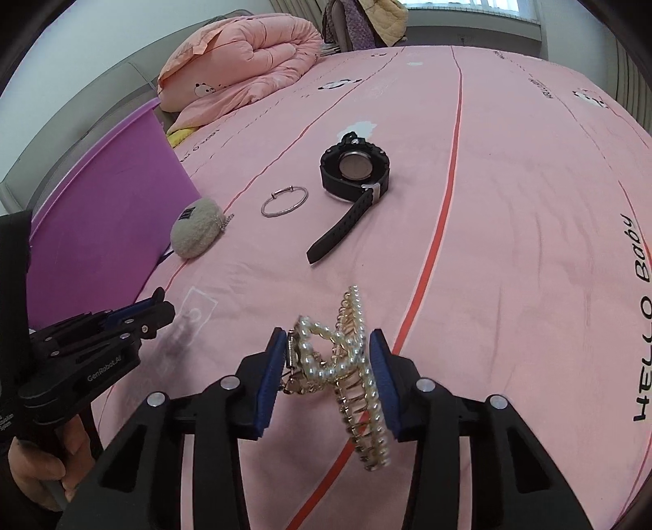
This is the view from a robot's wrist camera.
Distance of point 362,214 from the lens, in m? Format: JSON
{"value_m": 0.21}
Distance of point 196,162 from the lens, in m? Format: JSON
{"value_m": 0.53}
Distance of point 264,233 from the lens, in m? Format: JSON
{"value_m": 0.24}
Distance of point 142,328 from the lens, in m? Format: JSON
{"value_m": 0.14}
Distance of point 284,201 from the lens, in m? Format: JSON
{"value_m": 0.27}
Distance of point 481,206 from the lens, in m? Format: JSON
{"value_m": 0.18}
